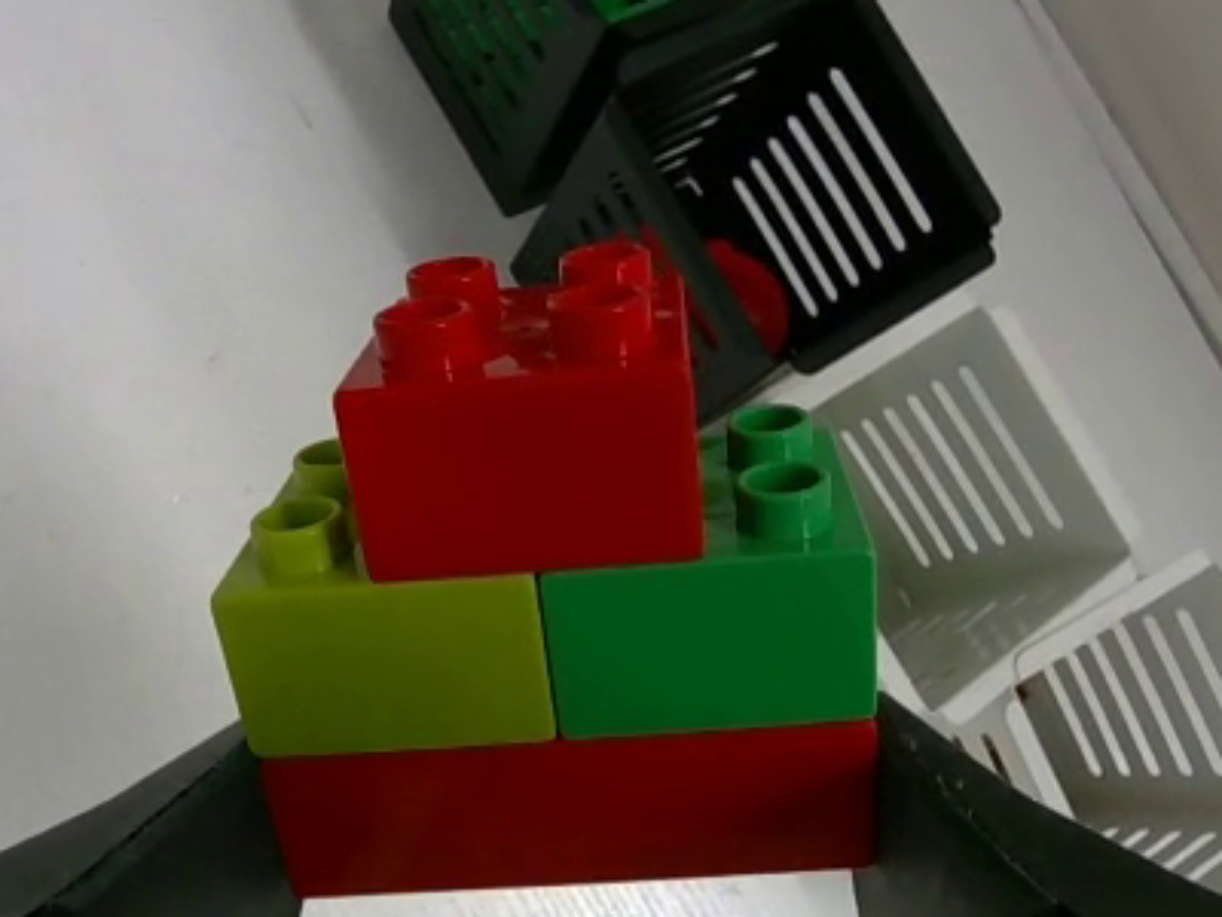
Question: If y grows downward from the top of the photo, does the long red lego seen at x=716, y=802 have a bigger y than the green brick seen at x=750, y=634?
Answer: yes

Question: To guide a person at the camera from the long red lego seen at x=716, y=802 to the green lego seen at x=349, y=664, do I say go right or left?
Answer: left

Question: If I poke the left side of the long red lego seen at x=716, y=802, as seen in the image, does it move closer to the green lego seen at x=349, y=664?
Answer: no

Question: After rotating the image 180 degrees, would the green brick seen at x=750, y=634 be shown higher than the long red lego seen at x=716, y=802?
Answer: no

